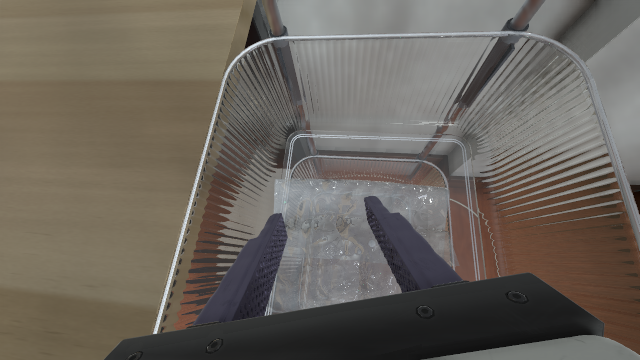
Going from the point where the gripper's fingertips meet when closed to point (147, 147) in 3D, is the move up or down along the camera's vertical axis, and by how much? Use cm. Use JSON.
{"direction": "up", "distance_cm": 6.3}

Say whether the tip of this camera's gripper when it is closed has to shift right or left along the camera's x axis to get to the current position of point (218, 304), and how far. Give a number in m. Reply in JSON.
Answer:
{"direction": "left", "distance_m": 0.047}

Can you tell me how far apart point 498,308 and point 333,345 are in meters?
0.04

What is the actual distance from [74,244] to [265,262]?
0.598 ft

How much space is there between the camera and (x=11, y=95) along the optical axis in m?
0.26

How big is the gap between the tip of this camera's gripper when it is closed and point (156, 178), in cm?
15.3

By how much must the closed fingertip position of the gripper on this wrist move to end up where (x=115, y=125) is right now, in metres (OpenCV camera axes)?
(-0.206, -0.087, 0.028)

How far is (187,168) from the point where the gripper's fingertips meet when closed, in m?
0.13

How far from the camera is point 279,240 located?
17.9 centimetres

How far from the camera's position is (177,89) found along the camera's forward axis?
0.24 m

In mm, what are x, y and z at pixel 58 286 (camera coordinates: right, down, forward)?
(-206, 84, 186)

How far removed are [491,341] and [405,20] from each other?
48.6cm

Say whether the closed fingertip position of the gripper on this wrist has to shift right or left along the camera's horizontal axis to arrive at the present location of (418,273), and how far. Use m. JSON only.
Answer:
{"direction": "right", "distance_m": 0.035}

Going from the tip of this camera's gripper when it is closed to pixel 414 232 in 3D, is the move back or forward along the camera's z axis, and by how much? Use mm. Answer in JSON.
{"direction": "back", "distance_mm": 79}

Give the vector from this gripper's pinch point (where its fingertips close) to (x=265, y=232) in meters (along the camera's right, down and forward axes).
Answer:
(-0.043, 0.004, -0.039)

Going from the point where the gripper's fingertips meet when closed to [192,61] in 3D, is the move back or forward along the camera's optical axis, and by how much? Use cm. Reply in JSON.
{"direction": "forward", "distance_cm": 4.5}

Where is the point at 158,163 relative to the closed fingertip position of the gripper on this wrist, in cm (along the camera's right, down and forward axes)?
(-15.0, -4.8, 0.8)

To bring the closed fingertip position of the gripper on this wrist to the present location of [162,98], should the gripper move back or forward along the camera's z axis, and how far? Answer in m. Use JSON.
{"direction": "forward", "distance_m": 0.033}

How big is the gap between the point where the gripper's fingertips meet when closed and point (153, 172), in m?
0.16

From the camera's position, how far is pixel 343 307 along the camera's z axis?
7.0 centimetres
